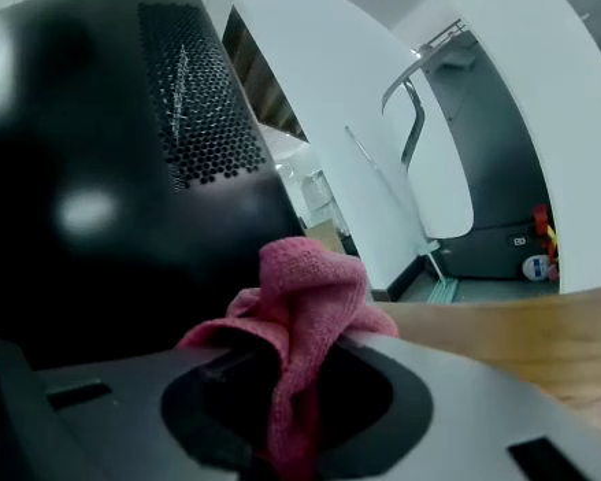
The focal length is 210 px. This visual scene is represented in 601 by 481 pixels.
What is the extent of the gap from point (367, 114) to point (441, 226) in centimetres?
91.7

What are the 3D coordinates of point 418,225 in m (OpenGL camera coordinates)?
(0.681, 0.079, -1.102)

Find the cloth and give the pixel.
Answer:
[297,307]

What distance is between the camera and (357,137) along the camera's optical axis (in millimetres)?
1174

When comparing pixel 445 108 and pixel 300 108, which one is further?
pixel 300 108

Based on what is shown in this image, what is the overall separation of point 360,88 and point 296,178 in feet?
10.296

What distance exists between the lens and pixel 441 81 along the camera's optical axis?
633 mm

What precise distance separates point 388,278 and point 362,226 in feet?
1.123

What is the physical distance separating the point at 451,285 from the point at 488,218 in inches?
15.82

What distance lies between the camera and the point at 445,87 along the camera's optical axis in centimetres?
63.3

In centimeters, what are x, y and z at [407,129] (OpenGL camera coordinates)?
(54.9, 55.7, -89.9)

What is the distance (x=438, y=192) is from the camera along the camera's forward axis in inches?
35.57

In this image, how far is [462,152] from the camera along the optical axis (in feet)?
2.338

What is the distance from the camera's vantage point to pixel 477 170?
0.688 metres

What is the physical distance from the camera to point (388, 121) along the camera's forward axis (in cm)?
99.5

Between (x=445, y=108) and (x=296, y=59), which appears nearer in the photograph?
(x=445, y=108)

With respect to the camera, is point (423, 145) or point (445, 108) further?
point (423, 145)

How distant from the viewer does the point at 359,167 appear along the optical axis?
1140 millimetres
